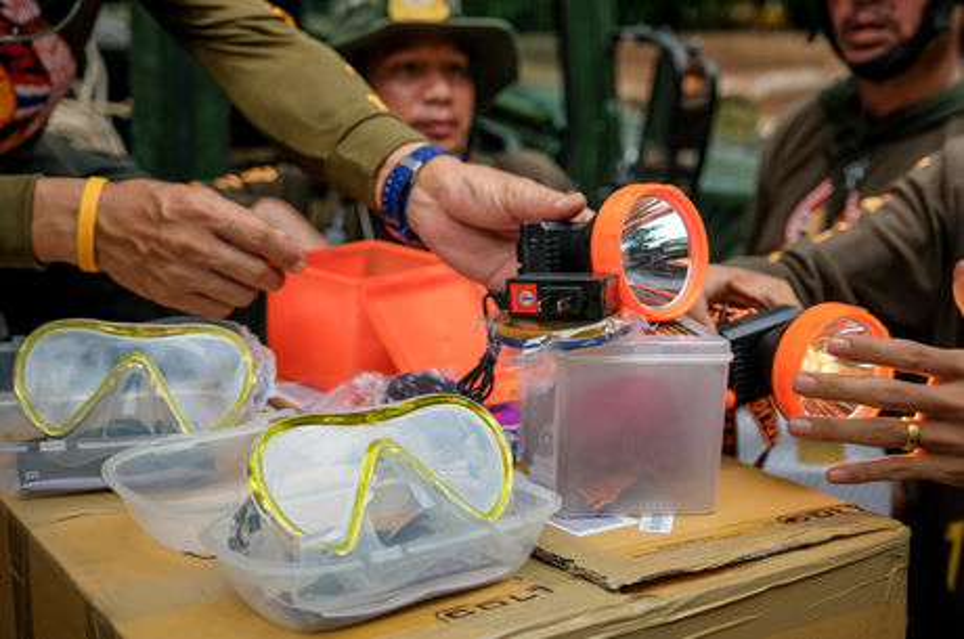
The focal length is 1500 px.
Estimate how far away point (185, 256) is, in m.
1.031
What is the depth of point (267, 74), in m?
1.224
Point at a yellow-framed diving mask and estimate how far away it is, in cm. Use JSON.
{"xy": [376, 474], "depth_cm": 82.2}
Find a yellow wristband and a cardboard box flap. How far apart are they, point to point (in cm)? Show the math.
Yellow wristband: pixel (89, 223), depth: about 103.1 cm
Cardboard box flap: pixel (711, 535), depth: about 89.8 cm
Difference in the image plane: about 45.2 cm
Depth difference = 103.1 - 89.8 = 13.3 cm
Distance = sqrt(difference in the image plane^2 + depth difference^2) = sqrt(45.2^2 + 13.3^2) = 47.1 cm
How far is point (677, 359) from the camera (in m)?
0.916
